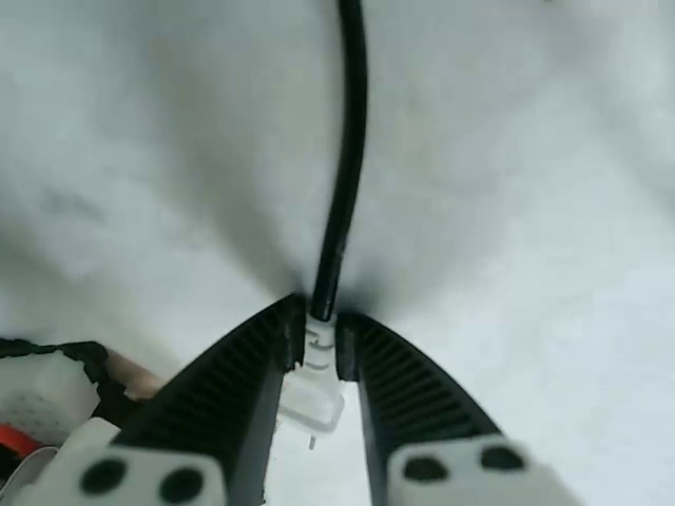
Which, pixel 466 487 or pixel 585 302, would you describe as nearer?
pixel 466 487

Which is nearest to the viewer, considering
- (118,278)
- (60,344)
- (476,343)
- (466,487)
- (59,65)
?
(466,487)

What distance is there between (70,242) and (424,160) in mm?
102

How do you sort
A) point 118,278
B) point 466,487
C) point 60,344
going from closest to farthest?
point 466,487
point 118,278
point 60,344

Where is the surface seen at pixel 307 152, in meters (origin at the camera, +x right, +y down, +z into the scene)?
(-0.005, -0.018, 0.094)

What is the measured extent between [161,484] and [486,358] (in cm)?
8.0

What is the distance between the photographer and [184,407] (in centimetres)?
9.1

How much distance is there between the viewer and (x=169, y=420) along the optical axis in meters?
0.088

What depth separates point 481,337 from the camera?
0.379 feet

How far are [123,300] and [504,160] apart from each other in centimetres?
11.7

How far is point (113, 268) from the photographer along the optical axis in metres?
0.136

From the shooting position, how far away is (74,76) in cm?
9.7

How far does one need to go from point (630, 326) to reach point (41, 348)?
0.184m

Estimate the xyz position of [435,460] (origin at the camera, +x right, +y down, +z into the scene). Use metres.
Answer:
(0.017, 0.034, 0.077)

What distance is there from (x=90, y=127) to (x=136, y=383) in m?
0.111

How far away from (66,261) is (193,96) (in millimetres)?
78

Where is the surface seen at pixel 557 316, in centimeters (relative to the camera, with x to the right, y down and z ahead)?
(4.9, 1.5, 10.5)

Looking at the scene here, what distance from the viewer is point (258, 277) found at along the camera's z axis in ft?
0.401

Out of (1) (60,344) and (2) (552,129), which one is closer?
(2) (552,129)

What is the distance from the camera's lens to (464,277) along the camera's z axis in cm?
10.5

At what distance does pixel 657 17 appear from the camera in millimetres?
65

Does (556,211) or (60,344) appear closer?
(556,211)

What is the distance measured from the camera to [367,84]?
82 millimetres
